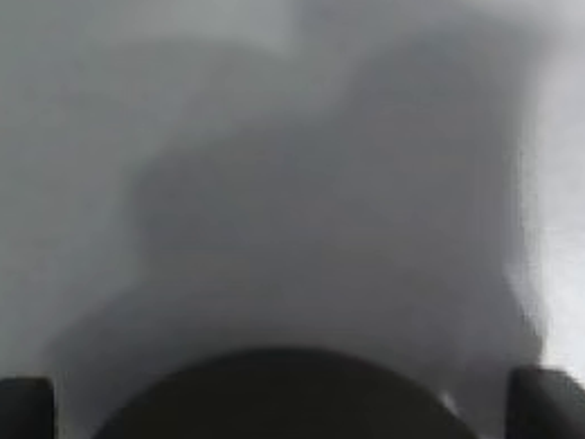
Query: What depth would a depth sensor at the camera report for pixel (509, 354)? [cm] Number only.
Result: 14.9
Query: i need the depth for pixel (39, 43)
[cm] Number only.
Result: 13.2
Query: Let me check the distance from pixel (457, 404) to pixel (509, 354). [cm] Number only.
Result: 4.3
